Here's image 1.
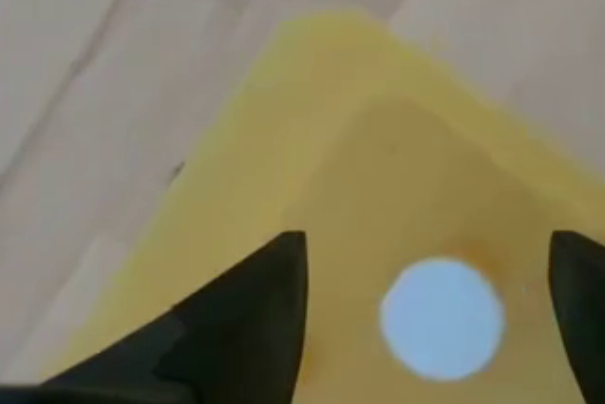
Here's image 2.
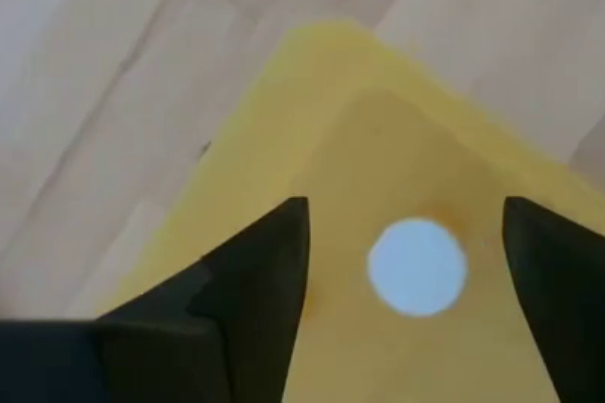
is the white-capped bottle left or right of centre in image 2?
Right
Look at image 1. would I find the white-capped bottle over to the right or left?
Right
